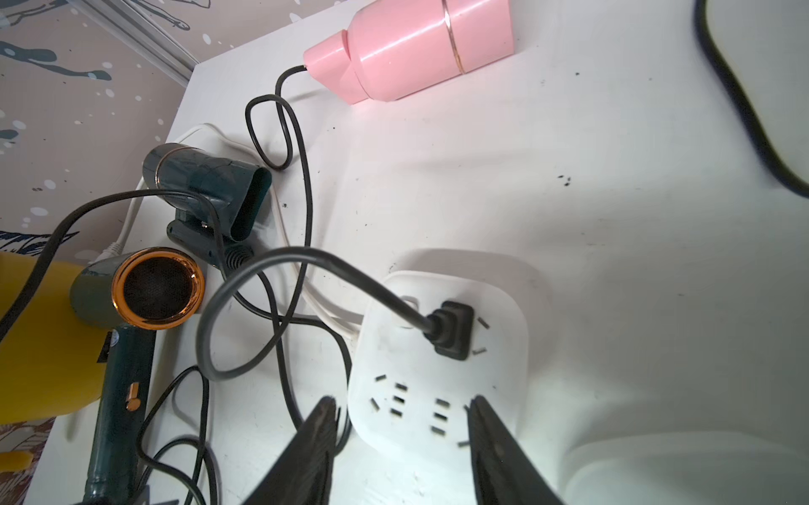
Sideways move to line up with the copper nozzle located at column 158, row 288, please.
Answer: About 24.8 cm left.
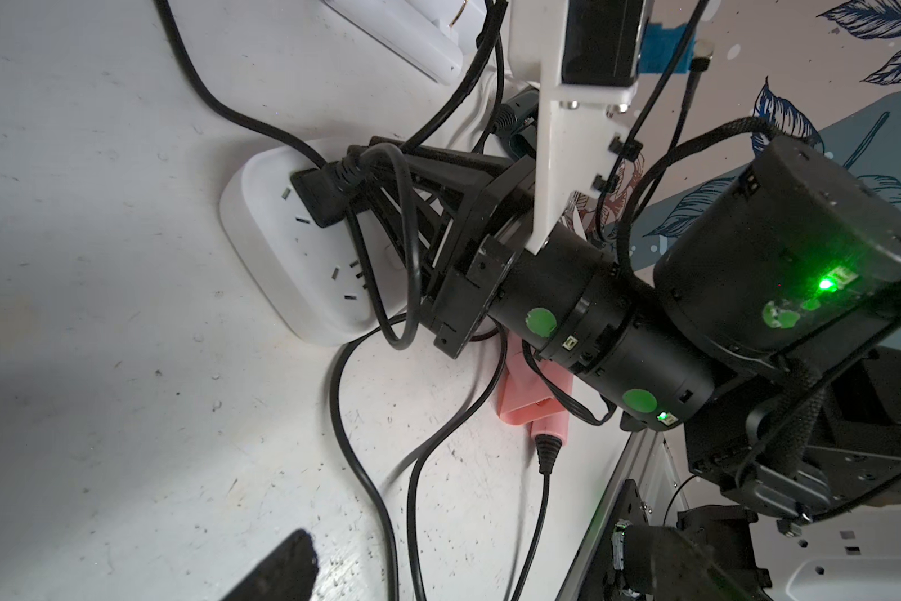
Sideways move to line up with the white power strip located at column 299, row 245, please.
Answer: About 8.8 cm left.
